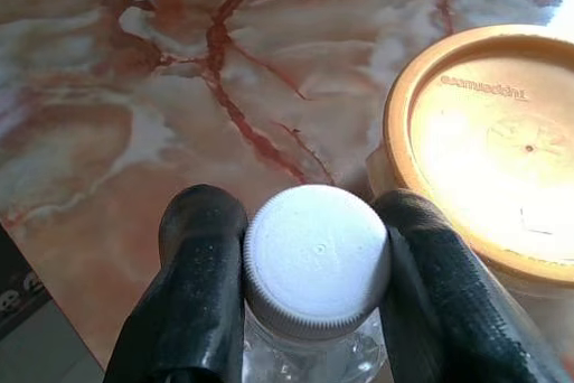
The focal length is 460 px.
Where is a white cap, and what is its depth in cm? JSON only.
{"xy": [316, 246], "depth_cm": 8.5}
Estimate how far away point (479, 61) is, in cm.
21.2
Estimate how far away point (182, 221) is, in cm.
8.8
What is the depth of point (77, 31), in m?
0.315
